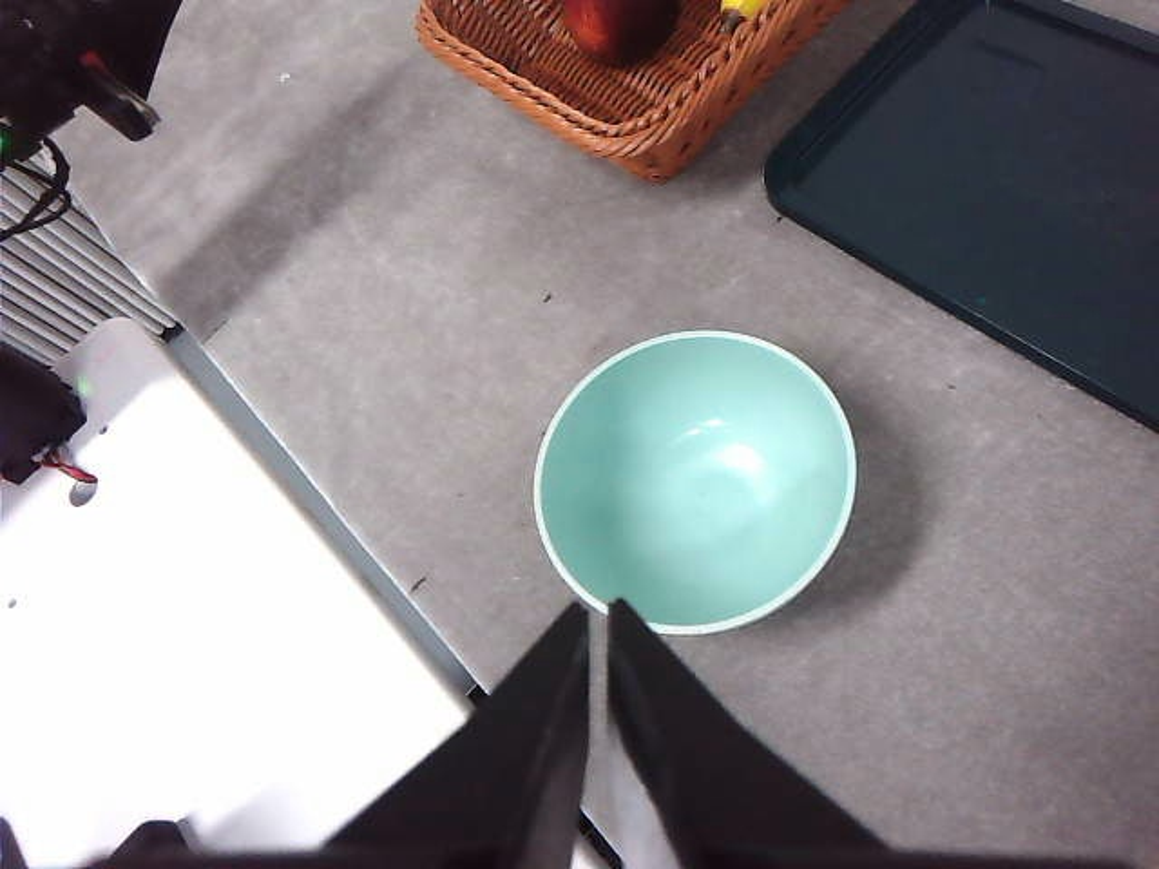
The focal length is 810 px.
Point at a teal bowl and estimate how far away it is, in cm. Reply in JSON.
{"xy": [698, 475], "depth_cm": 35.8}
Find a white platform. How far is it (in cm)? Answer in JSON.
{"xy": [183, 618], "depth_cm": 40.9}
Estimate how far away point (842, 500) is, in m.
0.302
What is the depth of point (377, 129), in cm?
51.8
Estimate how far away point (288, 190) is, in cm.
51.8
